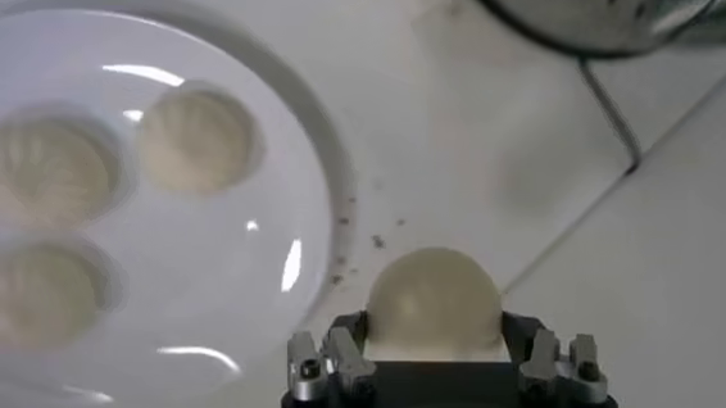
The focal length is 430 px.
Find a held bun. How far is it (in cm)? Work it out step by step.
Pixel: (432, 302)
Endpoints: (370, 301), (500, 301)
Apparent size = 500 − 370 = 130 px
Physical size ≈ 7.2 cm
Distance from the camera = focal length × physical size / apparent size = 430 × 7.2 / 130 = 23.8 cm
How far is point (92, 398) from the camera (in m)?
0.379
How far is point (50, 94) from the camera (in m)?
0.309
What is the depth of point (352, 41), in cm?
37.2
